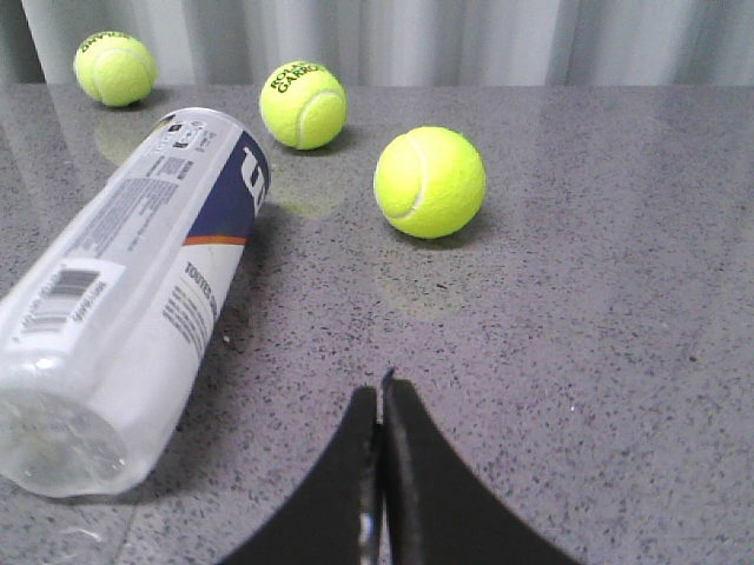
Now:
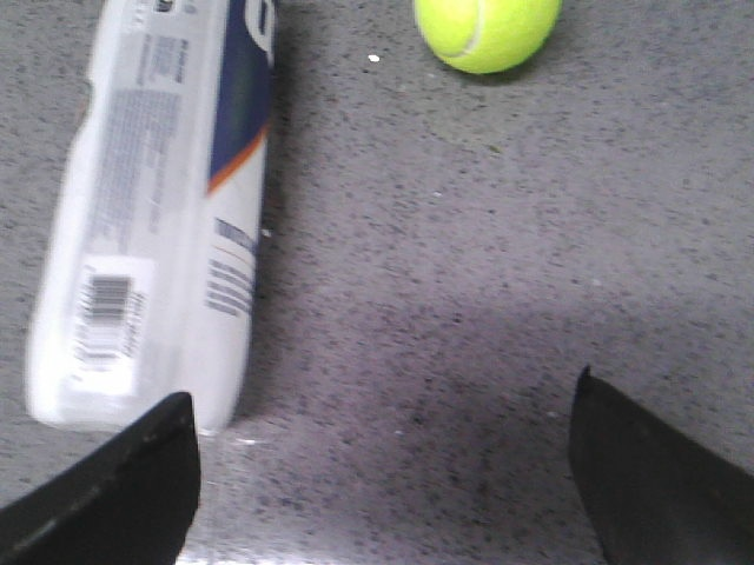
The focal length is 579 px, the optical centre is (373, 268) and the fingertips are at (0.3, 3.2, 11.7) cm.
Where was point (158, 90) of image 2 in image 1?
[162, 180]
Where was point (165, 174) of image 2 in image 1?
[151, 221]
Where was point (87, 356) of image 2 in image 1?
[33, 321]
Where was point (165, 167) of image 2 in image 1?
[153, 217]
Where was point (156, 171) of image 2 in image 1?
[145, 218]
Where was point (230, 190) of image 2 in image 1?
[205, 252]
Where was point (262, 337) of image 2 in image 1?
[204, 418]
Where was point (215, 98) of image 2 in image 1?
[206, 195]
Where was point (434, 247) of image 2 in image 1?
[387, 349]
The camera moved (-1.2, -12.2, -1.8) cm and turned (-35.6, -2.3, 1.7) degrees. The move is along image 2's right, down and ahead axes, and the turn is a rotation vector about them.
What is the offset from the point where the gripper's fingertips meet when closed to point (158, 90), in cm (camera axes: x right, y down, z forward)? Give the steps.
Same point in image 1: (162, 180)
Lens distortion: small
Corrected for the turn = (162, 180) rotated by (35.6, 2.3, -1.7) degrees = (106, -279)
Parallax in y = -279 - 90 = -369 px
Pixels from centre = -279 - 268 = -547 px
Depth = (focal length * move down - pixels from centre * move ahead) / parallax = (579 * (-12.2) - (-547) * (-1.8)) / (-369) = (-7063.8 - 984.6) / (-369) = -8048.4 / (-369) = 21.8 cm
Right of the camera = (x - centre x) * depth / focal length = (158 - 373) * 21.8 / 579 = -8.1 cm
Down from the camera = (y - centre y) * depth / focal length = (90 - 268) * 21.8 / 579 = -6.7 cm
From the fingertips = (right, down, depth) - fingertips = (-8.1, -6.7, 21.8) - (0.3, 3.2, 11.7) = (-8.4, -9.9, 10.1) cm
Is that point where the fingertips would close? no
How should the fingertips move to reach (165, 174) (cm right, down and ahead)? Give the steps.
Same point in image 1: (151, 221)
Lens distortion: small
Corrected for the turn = (151, 221) rotated by (35.6, 2.3, -1.7) degrees = (109, -207)
Parallax in y = -207 - 174 = -381 px
Pixels from centre = -207 - 268 = -475 px
Depth = (focal length * move down - pixels from centre * move ahead) / parallax = (579 * (-12.2) - (-475) * (-1.8)) / (-381) = (-7063.8 - 855) / (-381) = -7918.8 / (-381) = 20.8 cm
Right of the camera = (x - centre x) * depth / focal length = (165 - 373) * 20.8 / 579 = -7.5 cm
Down from the camera = (y - centre y) * depth / focal length = (174 - 268) * 20.8 / 579 = -3.4 cm
From the fingertips = (right, down, depth) - fingertips = (-7.5, -3.4, 20.8) - (0.3, 3.2, 11.7) = (-7.8, -6.6, 9.1) cm
Is that point where the fingertips would close? no
